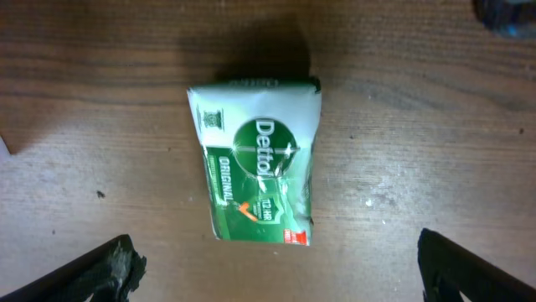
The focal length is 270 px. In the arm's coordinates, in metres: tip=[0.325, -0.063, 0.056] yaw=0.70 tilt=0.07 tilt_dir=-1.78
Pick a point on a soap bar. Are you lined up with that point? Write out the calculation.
Soap bar: pixel (255, 114)
Going straight down, the gripper lands at: (269, 192)
Gap right in the image ~ -0.005 m
Gap up in the image ~ 0.037 m
Image right, in the arm's axes = (cos(yaw), sin(yaw)) = (cos(0.70), sin(0.70)) = (0.765, 0.644)
Image up, in the arm's axes = (-sin(yaw), cos(yaw)) = (-0.644, 0.765)
Move = gap right * image right + gap up * image up = -0.005 * (0.765, 0.644) + 0.037 * (-0.644, 0.765) = (-0.028, 0.025) m
Target = tip + move = (0.325, -0.063) + (-0.028, 0.025) = (0.297, -0.038) m
Length of the move = sqrt((-0.028)**2 + 0.025**2) = 0.038 m
Lined up (within 0.02 m)? 0.038 >= 0.02, so no
